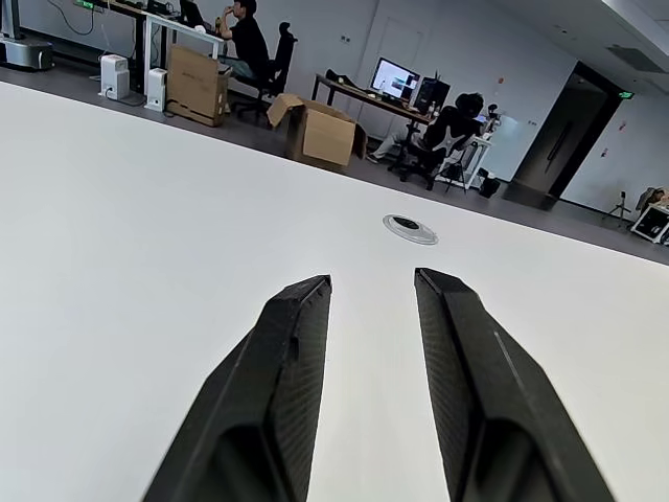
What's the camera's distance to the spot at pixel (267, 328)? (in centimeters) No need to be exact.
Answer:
Approx. 7 cm.
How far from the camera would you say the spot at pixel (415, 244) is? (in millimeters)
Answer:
Approx. 362 mm.
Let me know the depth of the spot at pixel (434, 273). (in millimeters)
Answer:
Approx. 88 mm.
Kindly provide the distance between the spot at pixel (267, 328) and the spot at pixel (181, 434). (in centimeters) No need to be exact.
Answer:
Approx. 2 cm.
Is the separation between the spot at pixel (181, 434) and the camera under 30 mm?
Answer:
No.
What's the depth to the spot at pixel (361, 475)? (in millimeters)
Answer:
Approx. 132 mm.
